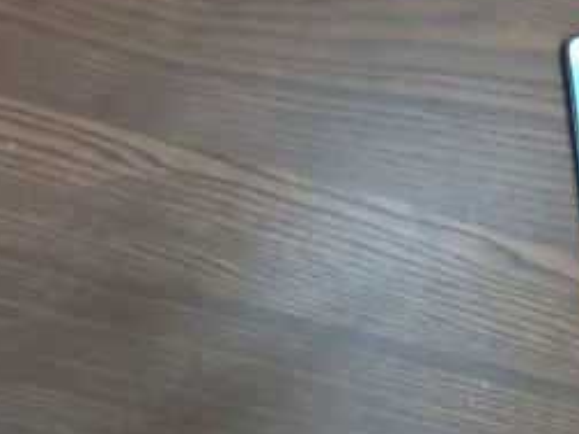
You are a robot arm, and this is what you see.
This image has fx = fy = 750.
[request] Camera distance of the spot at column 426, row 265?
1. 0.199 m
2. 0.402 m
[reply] 2.
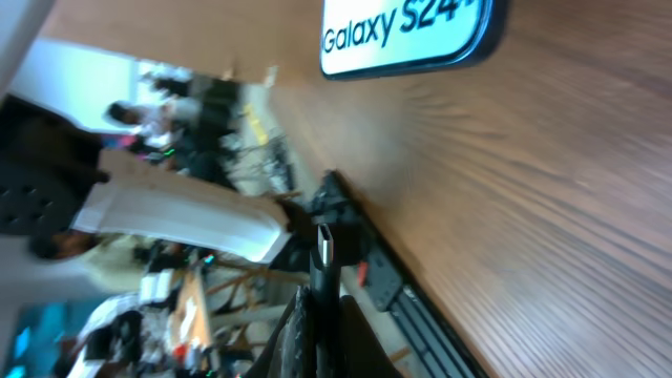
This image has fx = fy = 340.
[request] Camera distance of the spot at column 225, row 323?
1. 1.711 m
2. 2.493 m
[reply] 1.
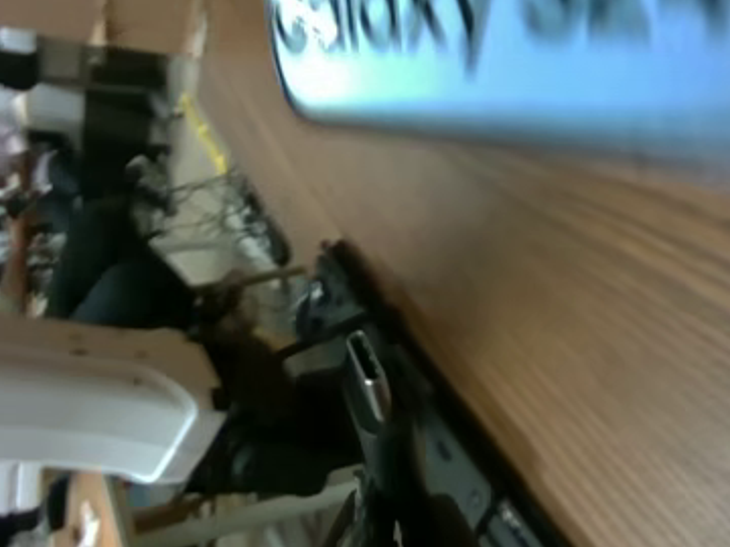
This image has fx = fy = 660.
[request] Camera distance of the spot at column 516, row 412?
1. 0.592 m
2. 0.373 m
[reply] 2.
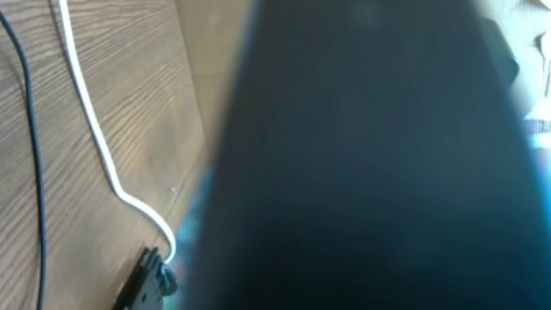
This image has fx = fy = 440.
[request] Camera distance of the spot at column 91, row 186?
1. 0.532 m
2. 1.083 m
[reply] 1.
